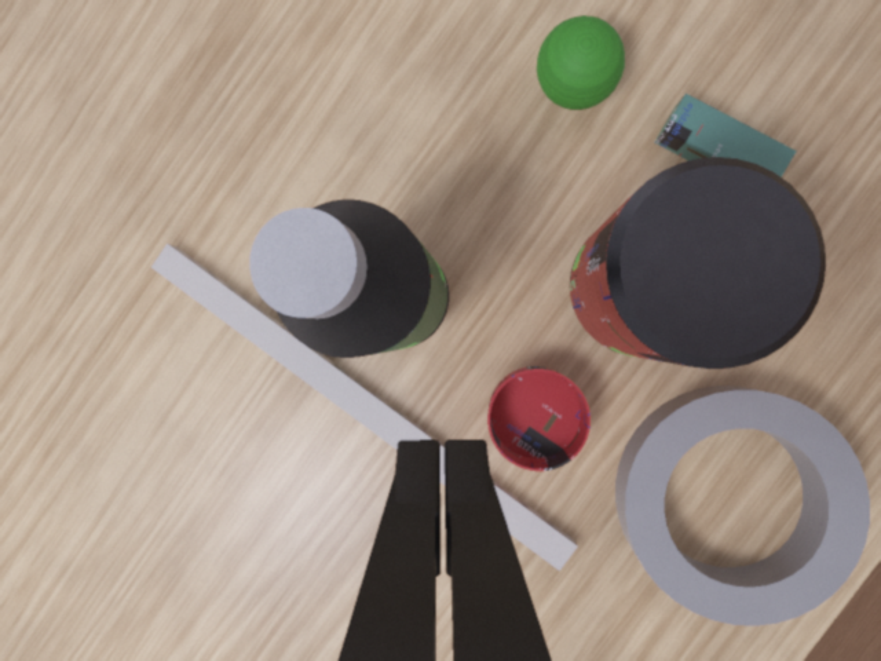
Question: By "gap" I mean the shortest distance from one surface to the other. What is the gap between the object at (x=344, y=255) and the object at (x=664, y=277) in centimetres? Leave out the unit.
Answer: 6

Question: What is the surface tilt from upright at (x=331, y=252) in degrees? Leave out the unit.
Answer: 90

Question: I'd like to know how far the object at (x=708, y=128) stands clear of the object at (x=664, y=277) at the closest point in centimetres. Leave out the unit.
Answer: 3

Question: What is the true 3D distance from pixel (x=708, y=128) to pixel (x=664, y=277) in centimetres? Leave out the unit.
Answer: 13

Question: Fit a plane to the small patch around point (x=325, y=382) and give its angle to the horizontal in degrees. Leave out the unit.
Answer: 0

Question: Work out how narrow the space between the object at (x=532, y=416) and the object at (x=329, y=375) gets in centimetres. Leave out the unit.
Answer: 2

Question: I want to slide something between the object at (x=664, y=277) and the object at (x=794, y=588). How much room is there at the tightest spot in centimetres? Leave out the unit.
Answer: 2

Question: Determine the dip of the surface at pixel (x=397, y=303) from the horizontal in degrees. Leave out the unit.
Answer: 64

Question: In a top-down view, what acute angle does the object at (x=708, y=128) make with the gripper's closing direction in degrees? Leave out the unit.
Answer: 30

